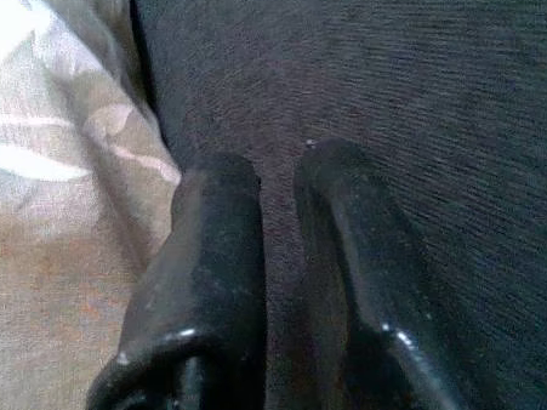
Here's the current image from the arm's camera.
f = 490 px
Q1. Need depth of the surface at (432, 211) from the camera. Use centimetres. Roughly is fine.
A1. around 11 centimetres

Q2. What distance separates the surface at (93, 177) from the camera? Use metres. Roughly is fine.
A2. around 0.13 metres

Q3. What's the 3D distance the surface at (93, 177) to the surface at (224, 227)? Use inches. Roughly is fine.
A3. around 3 inches

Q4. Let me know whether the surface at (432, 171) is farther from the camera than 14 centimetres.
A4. no

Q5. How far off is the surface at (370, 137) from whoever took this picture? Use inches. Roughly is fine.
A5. around 5 inches

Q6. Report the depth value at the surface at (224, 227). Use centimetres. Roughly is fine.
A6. around 7 centimetres

